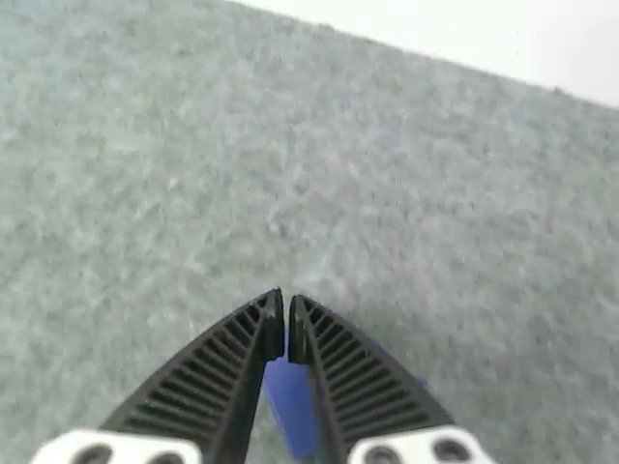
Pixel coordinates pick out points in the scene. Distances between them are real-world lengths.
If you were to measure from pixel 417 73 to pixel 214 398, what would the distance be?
21.9 cm

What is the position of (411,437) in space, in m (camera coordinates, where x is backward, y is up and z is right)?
(-0.075, -0.035, 0.016)

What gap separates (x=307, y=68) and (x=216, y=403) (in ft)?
0.693

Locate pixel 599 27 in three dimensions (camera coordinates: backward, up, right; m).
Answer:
(-0.225, 0.106, 0.145)

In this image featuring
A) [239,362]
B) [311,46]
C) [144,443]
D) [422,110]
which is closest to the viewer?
[144,443]

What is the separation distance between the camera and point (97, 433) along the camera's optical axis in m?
0.073

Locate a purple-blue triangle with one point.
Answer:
(291,411)

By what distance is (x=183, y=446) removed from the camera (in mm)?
71

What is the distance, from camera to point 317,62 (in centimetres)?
25.5

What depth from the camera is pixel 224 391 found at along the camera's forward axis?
88 millimetres

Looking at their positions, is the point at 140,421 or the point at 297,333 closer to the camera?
the point at 140,421

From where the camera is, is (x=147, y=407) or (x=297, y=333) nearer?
(x=147, y=407)

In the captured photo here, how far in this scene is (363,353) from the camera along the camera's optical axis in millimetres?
102

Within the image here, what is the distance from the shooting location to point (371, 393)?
0.292ft

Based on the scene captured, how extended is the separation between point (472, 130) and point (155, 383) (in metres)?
0.199

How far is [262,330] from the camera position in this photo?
0.109 meters

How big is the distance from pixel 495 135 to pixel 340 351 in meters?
0.170

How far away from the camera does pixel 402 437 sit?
74mm
